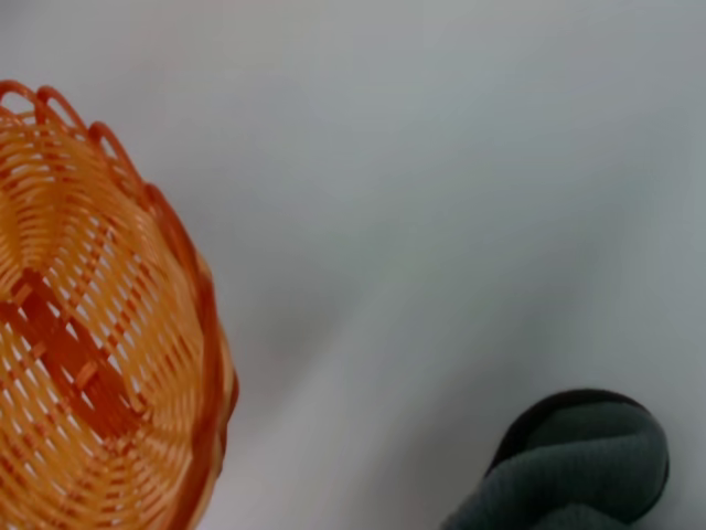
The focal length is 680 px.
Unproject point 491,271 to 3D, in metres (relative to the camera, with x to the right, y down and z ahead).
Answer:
(0.074, 0.006, 0.326)

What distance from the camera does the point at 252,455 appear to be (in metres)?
0.332

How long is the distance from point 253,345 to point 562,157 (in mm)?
180

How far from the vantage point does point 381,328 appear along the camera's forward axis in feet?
1.082

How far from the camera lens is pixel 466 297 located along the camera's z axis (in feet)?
1.064

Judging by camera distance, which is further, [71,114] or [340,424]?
[71,114]

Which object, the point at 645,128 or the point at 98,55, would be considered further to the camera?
the point at 98,55

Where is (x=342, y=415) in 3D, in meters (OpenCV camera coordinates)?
(0.004, 0.074, 0.321)

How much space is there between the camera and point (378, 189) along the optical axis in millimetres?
356

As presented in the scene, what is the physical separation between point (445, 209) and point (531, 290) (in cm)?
5.9

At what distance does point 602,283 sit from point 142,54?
31.8 cm

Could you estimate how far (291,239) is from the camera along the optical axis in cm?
35.9

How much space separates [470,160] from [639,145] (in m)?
0.079

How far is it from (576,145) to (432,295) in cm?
10.4

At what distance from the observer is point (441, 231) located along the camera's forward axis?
33.9 centimetres

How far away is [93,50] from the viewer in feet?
1.523

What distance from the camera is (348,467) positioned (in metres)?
0.314

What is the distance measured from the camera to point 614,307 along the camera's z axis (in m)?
0.309

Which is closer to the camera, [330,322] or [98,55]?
[330,322]

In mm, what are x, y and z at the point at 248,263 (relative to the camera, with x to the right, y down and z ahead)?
(-46, 3, 364)

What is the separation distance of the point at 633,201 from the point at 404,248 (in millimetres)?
109
